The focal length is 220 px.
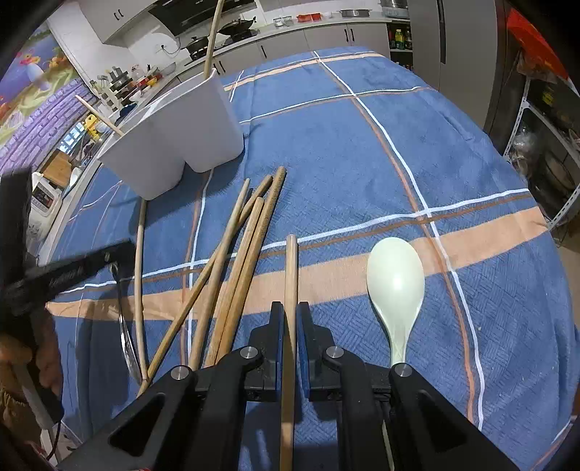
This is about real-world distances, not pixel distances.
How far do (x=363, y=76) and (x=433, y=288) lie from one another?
12.89 inches

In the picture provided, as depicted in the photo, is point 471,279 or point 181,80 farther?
point 181,80

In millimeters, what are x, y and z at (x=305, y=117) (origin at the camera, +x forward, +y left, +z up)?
(225, -22, 155)

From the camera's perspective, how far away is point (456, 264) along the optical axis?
11.1cm

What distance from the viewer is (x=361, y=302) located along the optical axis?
0.12 metres

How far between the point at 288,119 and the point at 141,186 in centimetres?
18.7

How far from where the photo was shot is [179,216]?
204 mm

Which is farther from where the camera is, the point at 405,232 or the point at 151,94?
the point at 151,94

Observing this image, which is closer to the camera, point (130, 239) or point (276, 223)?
point (276, 223)

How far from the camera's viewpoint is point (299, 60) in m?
0.36

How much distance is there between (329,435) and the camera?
9.1cm

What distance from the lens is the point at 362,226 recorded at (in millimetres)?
144

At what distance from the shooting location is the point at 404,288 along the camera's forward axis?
0.371ft

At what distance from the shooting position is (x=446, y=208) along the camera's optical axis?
0.13 m

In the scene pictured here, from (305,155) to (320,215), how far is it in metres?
0.07

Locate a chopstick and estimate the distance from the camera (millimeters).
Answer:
(291, 275), 139 millimeters

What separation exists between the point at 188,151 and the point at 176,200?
0.06 m

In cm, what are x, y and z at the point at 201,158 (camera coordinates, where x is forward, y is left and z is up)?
(20.0, 8.6, 9.3)
